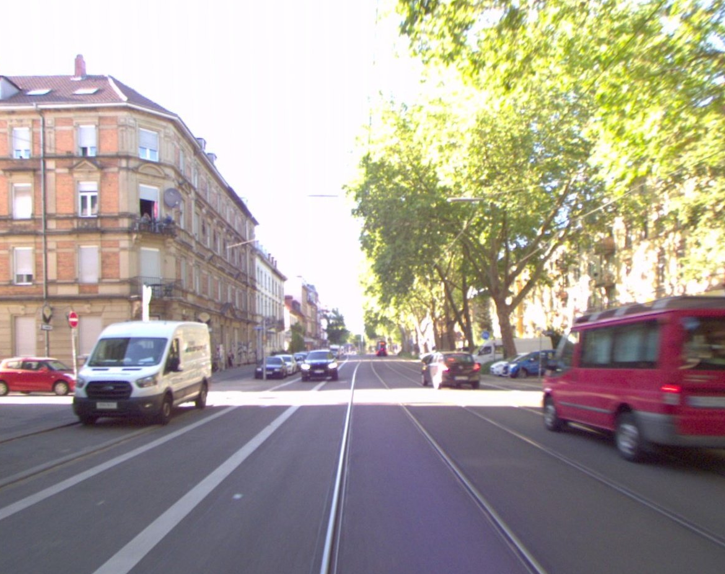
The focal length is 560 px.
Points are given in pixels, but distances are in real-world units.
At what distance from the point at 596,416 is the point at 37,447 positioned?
9.82 m

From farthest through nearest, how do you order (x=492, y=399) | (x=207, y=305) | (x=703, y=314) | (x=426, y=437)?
(x=207, y=305) → (x=492, y=399) → (x=426, y=437) → (x=703, y=314)

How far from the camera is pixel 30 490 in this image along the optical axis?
7.15 metres

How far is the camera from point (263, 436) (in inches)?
432

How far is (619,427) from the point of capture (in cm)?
753

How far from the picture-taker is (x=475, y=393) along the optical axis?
66.0 feet

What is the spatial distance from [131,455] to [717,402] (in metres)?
8.69

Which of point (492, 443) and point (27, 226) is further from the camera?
point (27, 226)

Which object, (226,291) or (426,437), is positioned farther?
(226,291)

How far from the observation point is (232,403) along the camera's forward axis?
1835 centimetres

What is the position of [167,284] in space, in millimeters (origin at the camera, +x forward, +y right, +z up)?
(32632, -11320, 22)

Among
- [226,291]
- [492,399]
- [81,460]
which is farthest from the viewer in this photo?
[226,291]

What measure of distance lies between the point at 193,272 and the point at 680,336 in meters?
33.9

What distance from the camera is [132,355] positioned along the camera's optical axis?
1414 cm

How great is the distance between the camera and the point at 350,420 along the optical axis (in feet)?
43.5

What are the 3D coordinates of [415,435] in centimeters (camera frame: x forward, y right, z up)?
(1059, 100, -287)

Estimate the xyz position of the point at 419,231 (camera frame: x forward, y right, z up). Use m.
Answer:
(35.01, 3.41, 3.24)

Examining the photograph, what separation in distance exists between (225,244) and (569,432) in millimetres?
40625

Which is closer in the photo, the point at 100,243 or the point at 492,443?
the point at 492,443

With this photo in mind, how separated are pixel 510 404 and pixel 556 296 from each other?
45.8 m

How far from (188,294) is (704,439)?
108ft

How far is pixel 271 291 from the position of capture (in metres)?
70.4

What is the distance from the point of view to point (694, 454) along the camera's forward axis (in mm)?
5912
